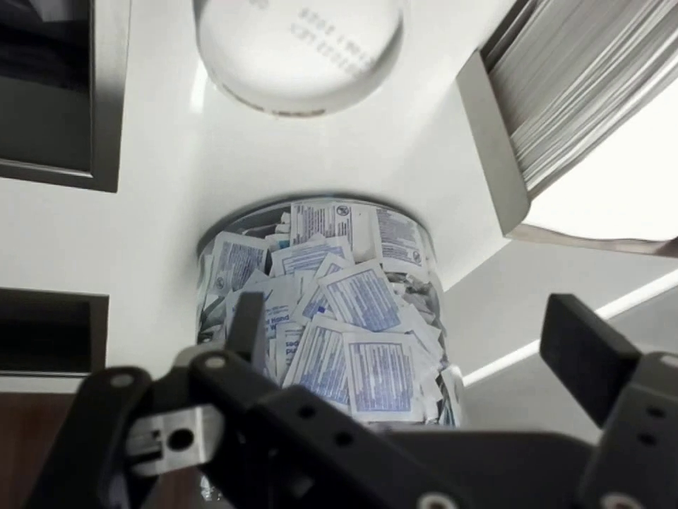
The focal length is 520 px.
### Tell me the distance between the spot at x=609, y=293 and the spot at x=106, y=375. (in centimeters)
39.0 centimetres

### What's the depth to the spot at x=609, y=293 (centimeters)?
40.3 centimetres

### please estimate depth for the spot at x=584, y=137
(in centimeters)
23.0 centimetres

### How far does the camera sit from the spot at x=106, y=375 (centimeters)?
10.4 centimetres

### Estimate the real-world distance between the spot at x=563, y=353 and the spot at x=584, y=137. (in centimeters)
11.8 centimetres

### distance the spot at x=351, y=174 and the spot at x=445, y=419
(in centimeters)
18.6 centimetres

### State how much farther from the camera the spot at x=445, y=419 is than the spot at x=563, y=353. (in centimeters)
19.8 centimetres

